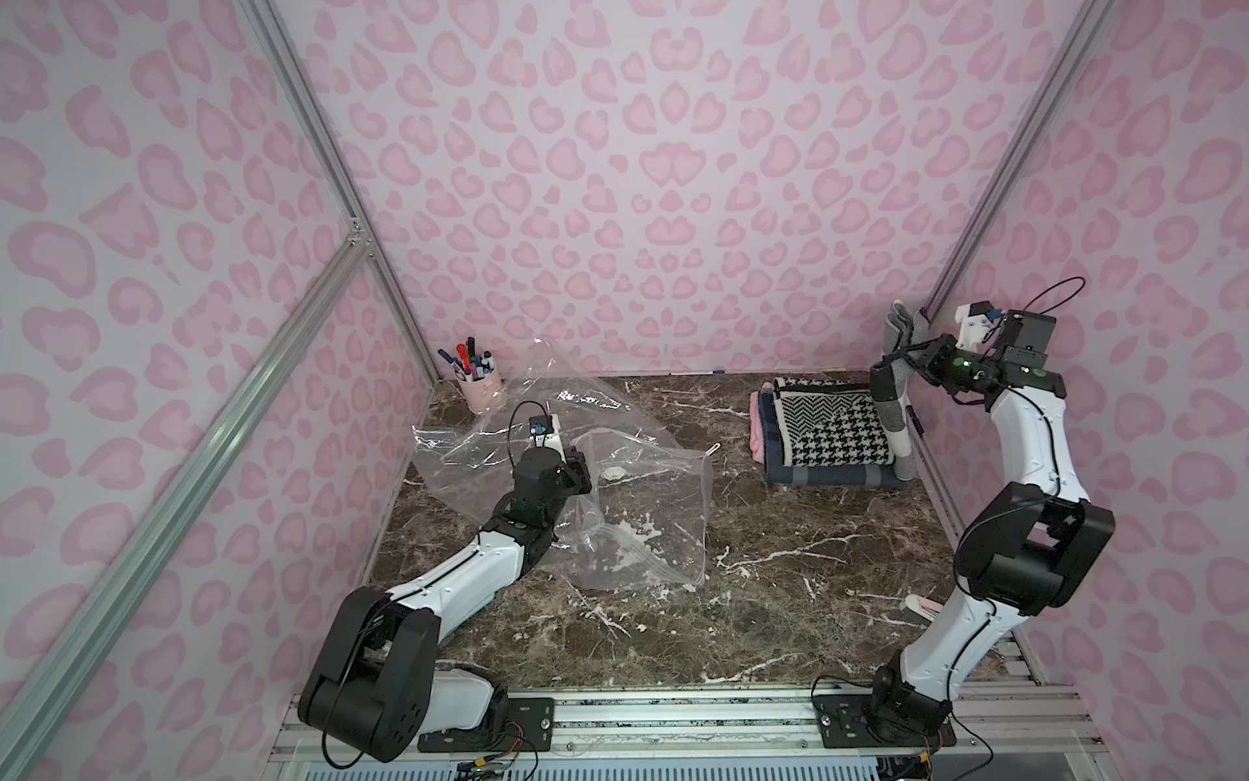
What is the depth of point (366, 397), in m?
1.001
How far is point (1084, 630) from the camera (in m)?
0.766
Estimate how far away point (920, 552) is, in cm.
93.0
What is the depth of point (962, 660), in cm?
58.7
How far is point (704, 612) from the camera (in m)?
0.864
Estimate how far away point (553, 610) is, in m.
0.867
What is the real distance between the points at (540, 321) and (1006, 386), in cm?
89.9
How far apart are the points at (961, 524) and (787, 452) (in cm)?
40.5
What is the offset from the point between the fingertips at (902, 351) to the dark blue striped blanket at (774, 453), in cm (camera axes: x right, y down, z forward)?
-19.2, 19.6, 14.4
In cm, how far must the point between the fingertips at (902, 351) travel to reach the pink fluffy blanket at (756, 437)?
33.5
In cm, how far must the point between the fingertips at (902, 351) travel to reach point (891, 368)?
7.8
